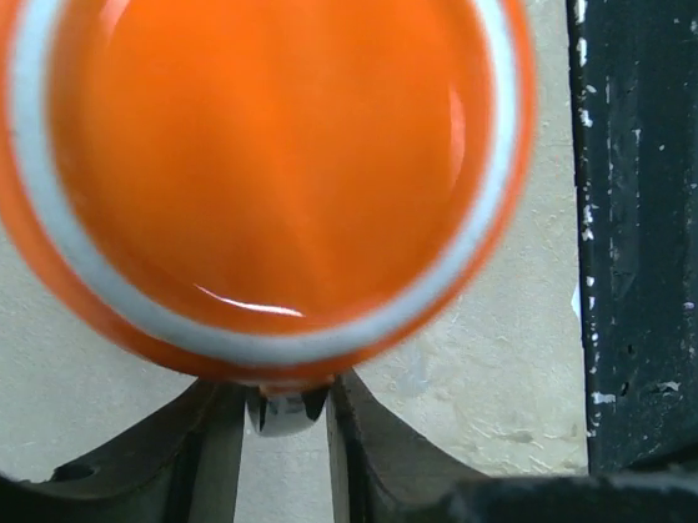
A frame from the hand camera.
Can you tell how far the surface at (201, 194) is from the camera (millimeters)? Reply in plain English.
I'd say 103 mm.
What's the distance between the surface at (55, 205) and the surface at (563, 112) (millimeters)? Reply in plain English.
Roughly 155 mm.
Which has the larger distance to the camera, the surface at (415, 39) or the surface at (169, 504)? Reply in plain English.
The surface at (415, 39), by depth.
How far is the surface at (292, 142) from where the picture was taken (millimeters)? Reply in plain English.
Close to 105 mm.
depth check: the surface at (471, 302) vs the surface at (55, 205), which is farther
Reply in plain English.
I'd go with the surface at (471, 302).
